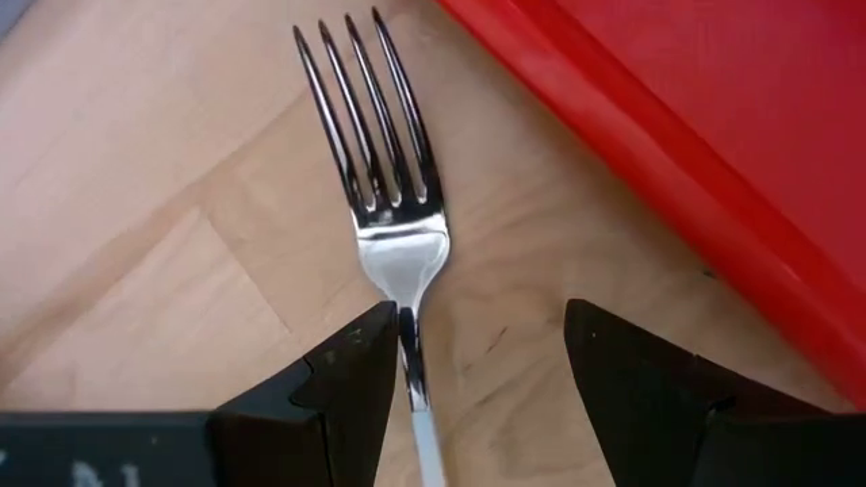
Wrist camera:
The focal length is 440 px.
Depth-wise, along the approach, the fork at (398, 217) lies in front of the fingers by 0.019 meters.
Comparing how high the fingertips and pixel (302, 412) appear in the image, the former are higher.
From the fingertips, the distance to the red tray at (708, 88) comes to 0.081 meters.
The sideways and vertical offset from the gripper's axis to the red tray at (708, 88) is 0.056 meters to the right and 0.056 meters up.
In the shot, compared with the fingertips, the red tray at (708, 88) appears higher.
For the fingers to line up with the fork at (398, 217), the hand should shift 0.021 meters to the left.
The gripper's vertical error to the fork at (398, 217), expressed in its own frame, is 0.022 meters up.
